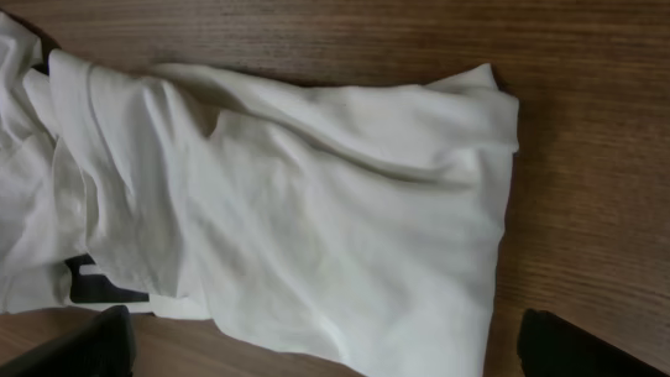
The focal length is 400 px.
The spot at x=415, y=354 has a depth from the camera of 7.3 in.
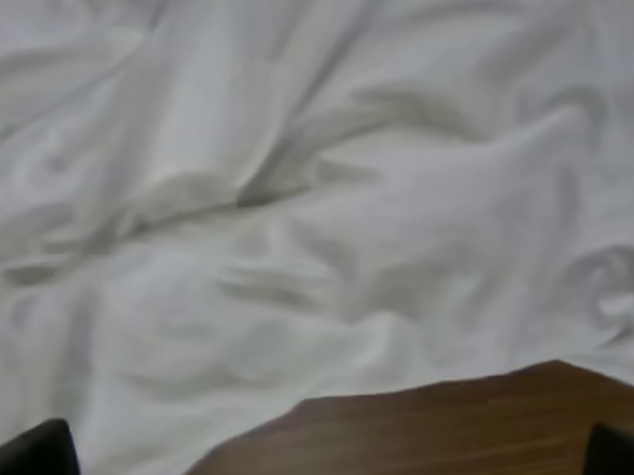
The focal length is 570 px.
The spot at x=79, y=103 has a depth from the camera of 9.8 in.
